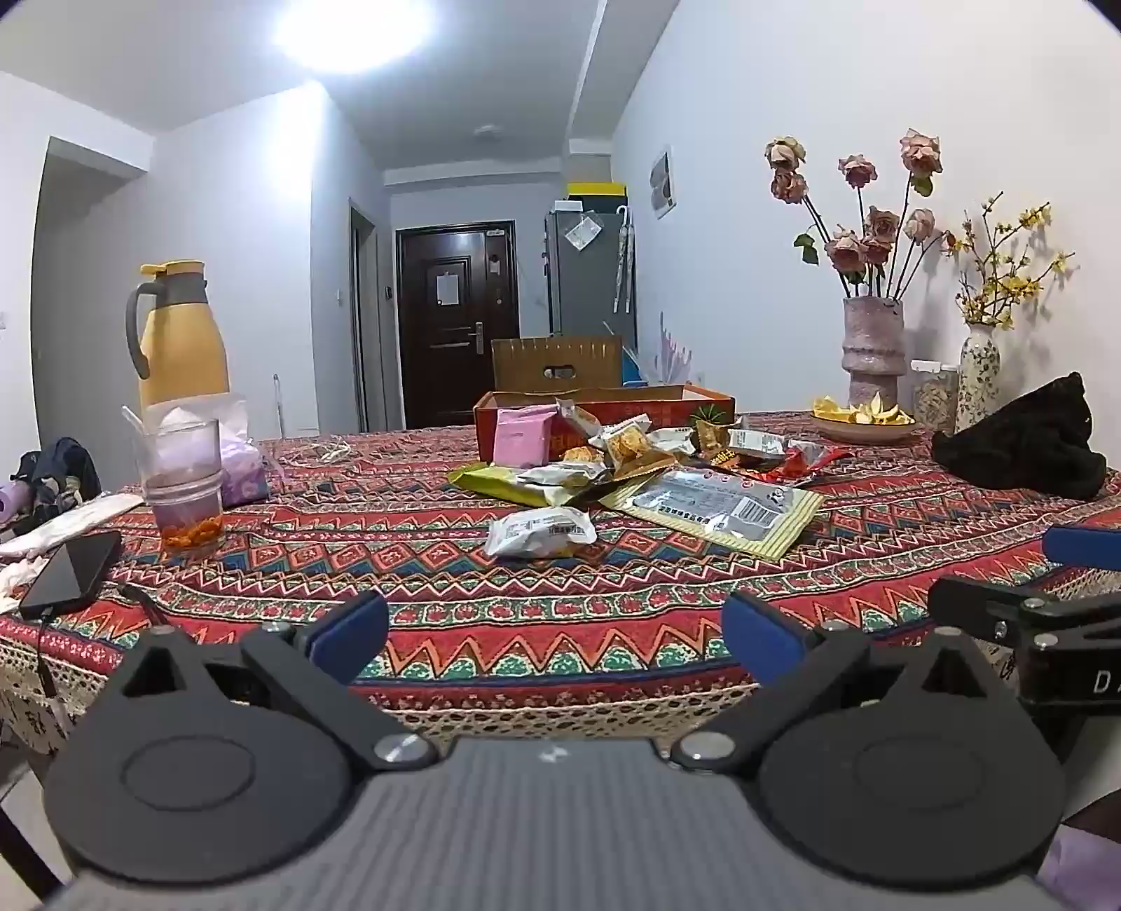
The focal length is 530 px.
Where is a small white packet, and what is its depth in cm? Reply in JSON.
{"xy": [541, 532], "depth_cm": 34.0}
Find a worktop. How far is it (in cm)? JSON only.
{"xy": [630, 631], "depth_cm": 24.6}
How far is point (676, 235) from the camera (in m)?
2.273
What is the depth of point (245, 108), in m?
2.267
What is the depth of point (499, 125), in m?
3.447
